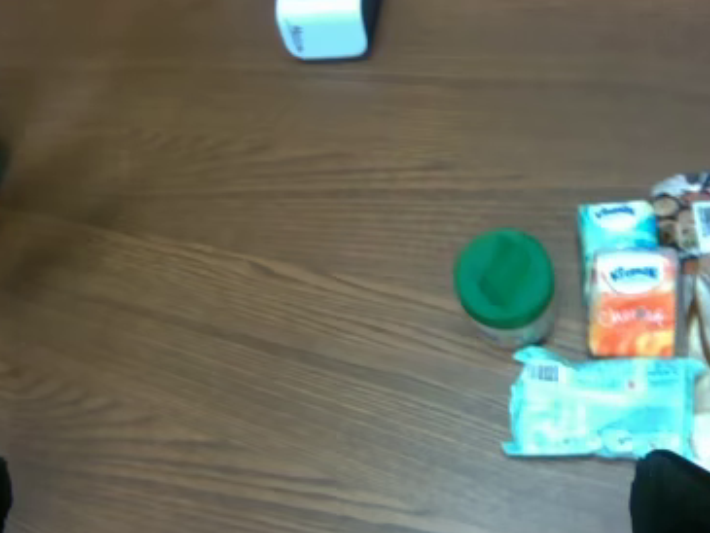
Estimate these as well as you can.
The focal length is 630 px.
1. Can you confirm the orange Kleenex pack lies to the right of the end effector?
yes
2. Is the green-lidded jar less than 70 centimeters from where the fingers end?
yes
